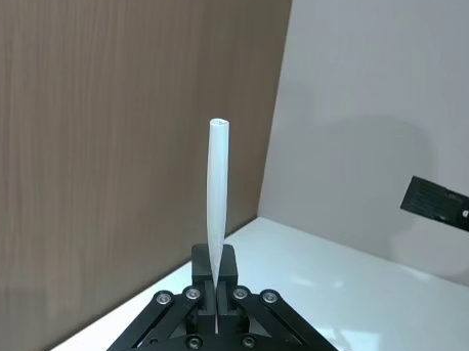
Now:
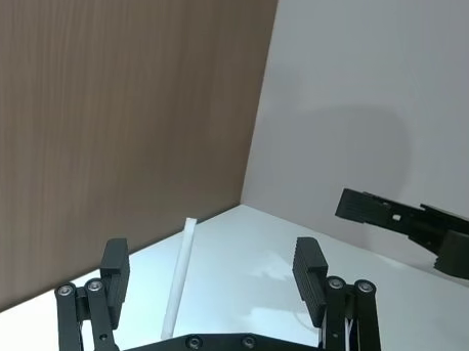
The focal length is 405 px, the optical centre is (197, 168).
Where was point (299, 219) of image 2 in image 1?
[320, 230]
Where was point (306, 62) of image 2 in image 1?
[323, 71]
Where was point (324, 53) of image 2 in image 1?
[341, 62]
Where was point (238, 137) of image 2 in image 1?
[255, 150]
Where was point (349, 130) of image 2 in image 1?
[370, 139]
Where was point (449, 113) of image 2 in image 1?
out of view
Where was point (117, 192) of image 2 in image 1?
[142, 222]
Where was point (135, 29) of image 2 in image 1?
[158, 53]
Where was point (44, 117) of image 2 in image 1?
[71, 155]
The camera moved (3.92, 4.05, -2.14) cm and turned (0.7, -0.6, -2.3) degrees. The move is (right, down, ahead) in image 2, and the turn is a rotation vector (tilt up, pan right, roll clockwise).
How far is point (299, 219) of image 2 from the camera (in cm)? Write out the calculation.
In image 1: (320, 230)
Lens distortion: small
Without the rotation = (320, 230) rotated by (-0.7, 0.6, 2.3) degrees = (322, 240)
Disparity in x = 322 - 299 = 23 px
Pixels from centre = 322 - 197 = 125 px
Depth = (focal length × move right - pixels from centre × move ahead) / disparity = (405 × 3.92 - 125 × (-2.14)) / 23 = (1587.6 - (-267.5)) / 23 = 1855.1 / 23 = 80.7 cm
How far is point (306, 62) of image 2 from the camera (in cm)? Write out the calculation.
In image 1: (323, 71)
Lens distortion: small
Without the rotation = (323, 71) rotated by (-0.7, 0.6, 2.3) degrees = (331, 81)
Disparity in x = 331 - 306 = 25 px
Pixels from centre = 331 - 197 = 134 px
Depth = (focal length × move right - pixels from centre × move ahead) / disparity = (405 × 3.92 - 134 × (-2.14)) / 25 = (1587.6 - (-286.76)) / 25 = 1874.36 / 25 = 75.0 cm
